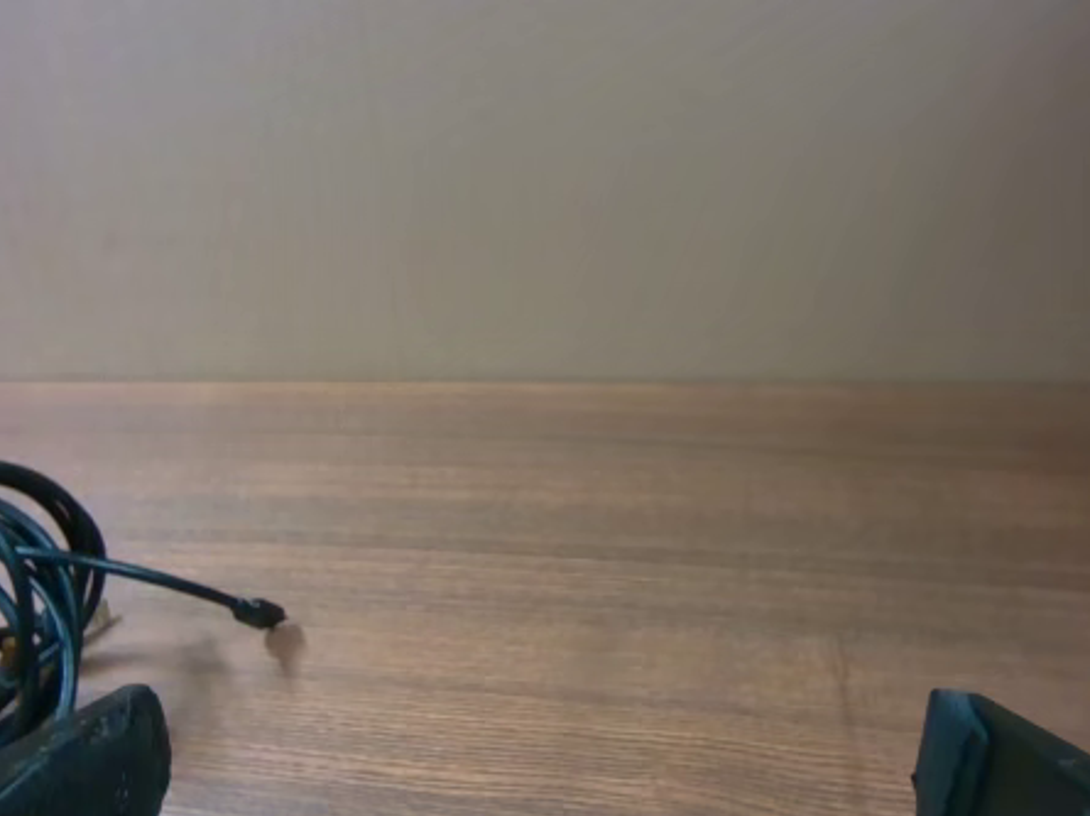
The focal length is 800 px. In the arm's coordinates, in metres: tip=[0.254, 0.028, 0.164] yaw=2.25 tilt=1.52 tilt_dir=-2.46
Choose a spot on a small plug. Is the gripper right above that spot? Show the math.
Small plug: at (260, 613)
Where the gripper would land: below the picture
Error right in the picture: about -0.150 m
Error up in the picture: about 0.229 m
Picture right, in the arm's axes = (cos(yaw), sin(yaw)) = (cos(2.25), sin(2.25)) = (-0.628, 0.778)
Picture up, in the arm's axes = (-sin(yaw), cos(yaw)) = (-0.778, -0.628)
Move = error right * picture right + error up * picture up = -0.150 * (-0.628, 0.778) + 0.229 * (-0.778, -0.628) = (-0.084, -0.261) m
New position = tip + move = (0.254, 0.028) + (-0.084, -0.261) = (0.170, -0.233) m
Distance to move = sqrt((-0.084)^2 + (-0.261)^2) = 0.274 m
Lined up (within 0.02 m)? 0.274 >= 0.02, so no
